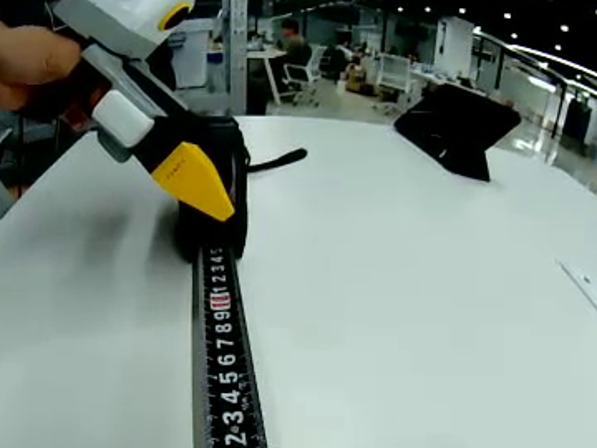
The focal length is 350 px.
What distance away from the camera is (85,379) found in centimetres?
13.6

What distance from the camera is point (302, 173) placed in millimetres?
381

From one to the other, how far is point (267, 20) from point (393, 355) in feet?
18.403

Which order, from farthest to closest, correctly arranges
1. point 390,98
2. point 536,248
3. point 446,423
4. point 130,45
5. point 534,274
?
1. point 390,98
2. point 536,248
3. point 534,274
4. point 130,45
5. point 446,423

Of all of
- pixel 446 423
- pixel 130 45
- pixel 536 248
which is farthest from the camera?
pixel 536 248

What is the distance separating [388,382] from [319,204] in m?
0.186

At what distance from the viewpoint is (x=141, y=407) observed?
130mm

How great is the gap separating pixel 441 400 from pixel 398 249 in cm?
13.5

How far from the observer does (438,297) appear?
0.226 m

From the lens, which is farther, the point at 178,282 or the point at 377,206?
the point at 377,206

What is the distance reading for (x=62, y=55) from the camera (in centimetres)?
15.4

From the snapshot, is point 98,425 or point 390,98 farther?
point 390,98

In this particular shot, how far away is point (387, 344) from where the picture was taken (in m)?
0.185

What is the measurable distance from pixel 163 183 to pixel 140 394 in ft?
0.375

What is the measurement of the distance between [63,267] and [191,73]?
107.8 cm

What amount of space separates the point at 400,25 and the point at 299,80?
235.8 cm

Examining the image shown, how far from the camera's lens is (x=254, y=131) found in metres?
0.511

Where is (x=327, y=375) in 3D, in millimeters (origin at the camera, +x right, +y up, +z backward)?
(16, -74, -162)

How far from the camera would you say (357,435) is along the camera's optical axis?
0.134 metres

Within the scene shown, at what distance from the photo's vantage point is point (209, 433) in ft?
0.343

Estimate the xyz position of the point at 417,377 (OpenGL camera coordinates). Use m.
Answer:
(0.066, -0.078, -0.166)

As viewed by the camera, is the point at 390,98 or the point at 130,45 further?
the point at 390,98

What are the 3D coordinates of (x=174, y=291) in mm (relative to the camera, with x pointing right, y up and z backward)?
(-75, -40, -201)
